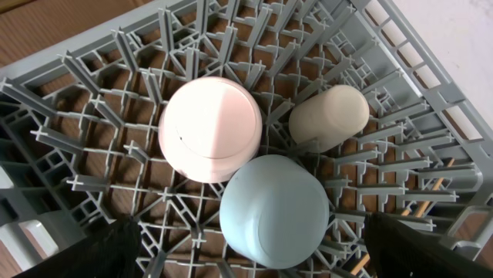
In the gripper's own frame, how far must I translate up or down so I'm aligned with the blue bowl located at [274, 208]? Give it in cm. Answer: For the arm to point straight at the blue bowl located at [274, 208], its up/down shift in the gripper's own frame is 8.9 cm down.
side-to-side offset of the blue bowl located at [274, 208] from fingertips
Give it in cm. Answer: Just about 2.5 cm to the right.
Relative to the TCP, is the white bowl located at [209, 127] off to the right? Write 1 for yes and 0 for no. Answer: 0
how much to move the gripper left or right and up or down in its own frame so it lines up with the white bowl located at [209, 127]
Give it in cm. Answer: Go 3.8 cm to the left and 2.6 cm down.
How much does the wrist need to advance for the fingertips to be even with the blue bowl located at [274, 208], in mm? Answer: Still 111 mm.
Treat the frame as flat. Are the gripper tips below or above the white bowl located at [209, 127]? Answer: In the frame, the gripper tips are below the white bowl located at [209, 127].
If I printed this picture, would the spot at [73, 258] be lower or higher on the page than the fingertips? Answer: The spot at [73, 258] is lower in the picture.
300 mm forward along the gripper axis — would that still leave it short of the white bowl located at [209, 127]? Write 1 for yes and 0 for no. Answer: 0
